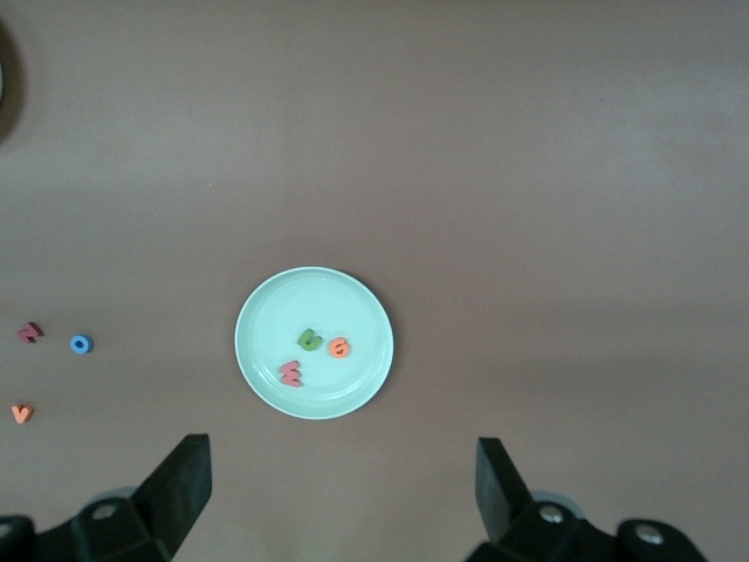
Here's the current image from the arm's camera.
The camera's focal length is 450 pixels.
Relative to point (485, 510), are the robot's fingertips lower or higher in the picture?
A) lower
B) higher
B) higher

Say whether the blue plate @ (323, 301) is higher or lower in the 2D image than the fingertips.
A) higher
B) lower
A) higher

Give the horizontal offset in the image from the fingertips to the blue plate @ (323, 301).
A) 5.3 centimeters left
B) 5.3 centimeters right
A) 5.3 centimeters left

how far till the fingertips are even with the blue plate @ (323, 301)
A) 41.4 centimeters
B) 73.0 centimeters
A) 41.4 centimeters

